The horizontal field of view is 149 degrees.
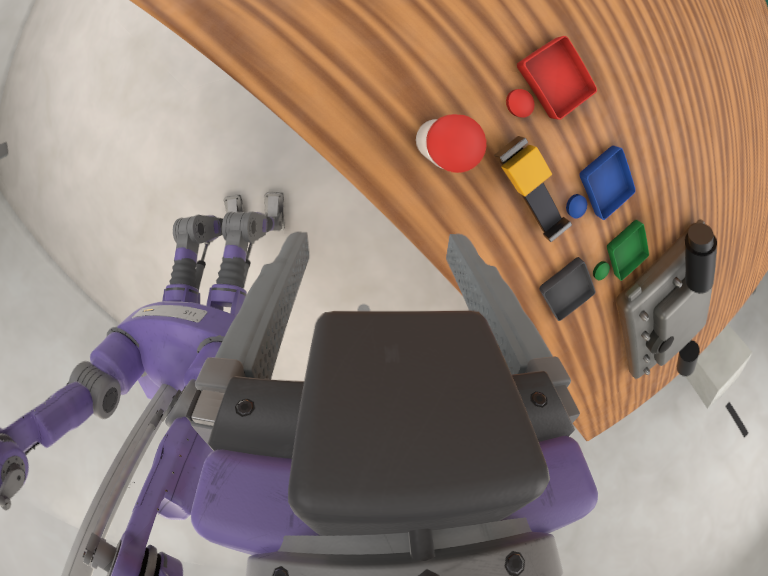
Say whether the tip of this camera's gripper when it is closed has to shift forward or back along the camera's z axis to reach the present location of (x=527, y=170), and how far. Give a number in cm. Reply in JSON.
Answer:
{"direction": "forward", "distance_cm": 21.1}

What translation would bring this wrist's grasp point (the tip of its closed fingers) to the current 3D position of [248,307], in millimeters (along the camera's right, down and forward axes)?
(-47, 32, -66)

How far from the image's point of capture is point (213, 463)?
4.3cm

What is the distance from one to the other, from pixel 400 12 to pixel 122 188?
1592 mm

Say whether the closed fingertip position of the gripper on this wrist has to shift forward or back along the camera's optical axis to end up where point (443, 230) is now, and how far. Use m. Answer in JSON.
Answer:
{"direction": "forward", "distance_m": 0.327}

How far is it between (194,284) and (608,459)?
153.19 inches

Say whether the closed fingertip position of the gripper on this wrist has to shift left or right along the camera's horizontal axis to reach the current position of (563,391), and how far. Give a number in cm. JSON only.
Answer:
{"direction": "right", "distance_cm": 5.7}

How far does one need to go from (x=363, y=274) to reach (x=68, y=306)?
2154 millimetres

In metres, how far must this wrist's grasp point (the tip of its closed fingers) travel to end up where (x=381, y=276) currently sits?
1.268

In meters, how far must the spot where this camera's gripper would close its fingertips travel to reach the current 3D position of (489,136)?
0.363

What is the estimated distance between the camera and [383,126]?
39.2 centimetres

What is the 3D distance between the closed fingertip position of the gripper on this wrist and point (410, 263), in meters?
1.245

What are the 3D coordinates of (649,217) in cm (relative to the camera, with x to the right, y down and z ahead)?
(63.4, -16.8, 47.9)

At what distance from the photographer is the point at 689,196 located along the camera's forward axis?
17.32 inches

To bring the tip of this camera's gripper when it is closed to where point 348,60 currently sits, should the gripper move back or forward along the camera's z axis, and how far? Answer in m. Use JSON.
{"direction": "forward", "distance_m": 0.164}

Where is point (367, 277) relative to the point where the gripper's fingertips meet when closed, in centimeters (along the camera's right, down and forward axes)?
(-7.8, -2.7, 126.7)

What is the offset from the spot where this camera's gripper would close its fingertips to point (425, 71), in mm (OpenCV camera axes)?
(64, -293, 177)

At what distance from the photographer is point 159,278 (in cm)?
135.7

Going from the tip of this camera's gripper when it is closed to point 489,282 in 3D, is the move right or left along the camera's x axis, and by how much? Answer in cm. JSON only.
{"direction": "right", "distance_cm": 4.8}

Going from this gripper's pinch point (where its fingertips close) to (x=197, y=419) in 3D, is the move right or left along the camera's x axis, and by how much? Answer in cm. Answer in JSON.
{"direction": "left", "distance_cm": 4.5}
